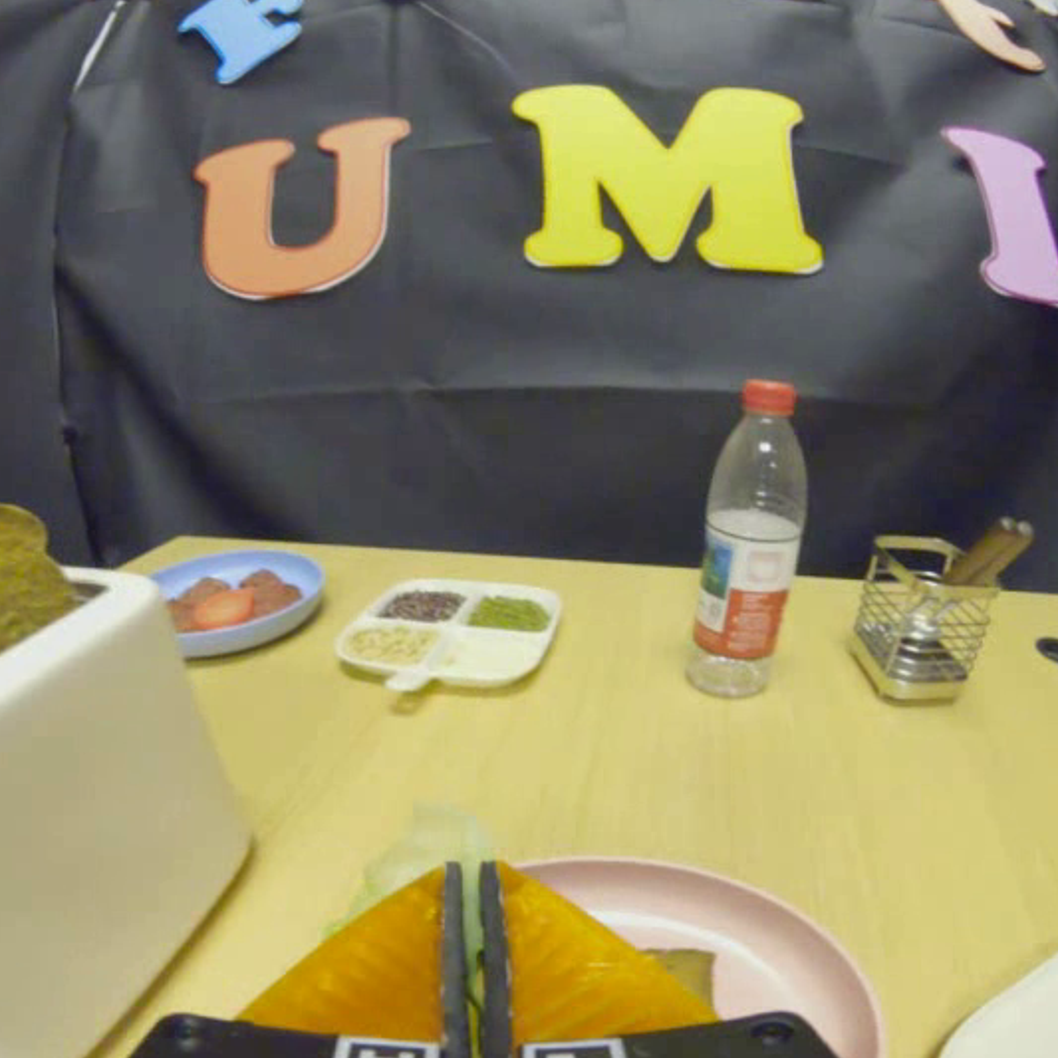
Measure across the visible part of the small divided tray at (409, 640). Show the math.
Real size ≈ 16.3 cm
Edges: (347, 624), (551, 640)
Size in the image = √((551 - 347)² + (640 - 624)²) = 205 px
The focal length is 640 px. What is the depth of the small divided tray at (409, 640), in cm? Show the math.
Distance = focal length × real size / size in the image = 640 × 16.3 / 205 = 50.9 cm
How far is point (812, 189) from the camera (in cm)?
52.8
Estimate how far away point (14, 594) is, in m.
0.18
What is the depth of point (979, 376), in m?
0.56
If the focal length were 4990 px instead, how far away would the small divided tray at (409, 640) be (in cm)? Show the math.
Distance = focal length × real size / size in the image = 4990 × 16.3 / 205 = 396.8 cm
